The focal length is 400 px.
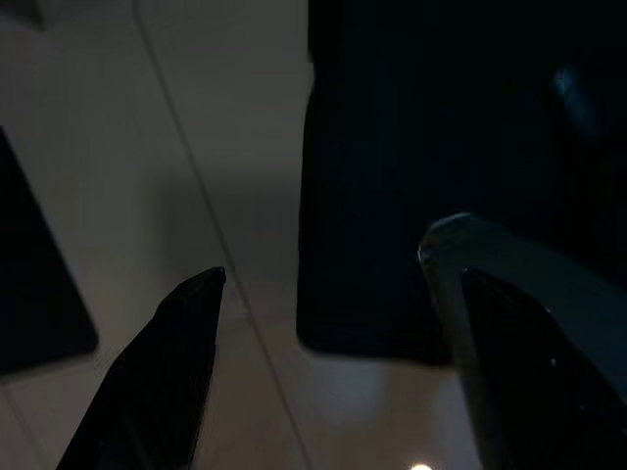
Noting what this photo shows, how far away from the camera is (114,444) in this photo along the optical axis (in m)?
0.06

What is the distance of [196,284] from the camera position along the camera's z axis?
9.7 centimetres

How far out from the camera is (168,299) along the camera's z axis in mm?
89

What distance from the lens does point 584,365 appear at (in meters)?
0.07
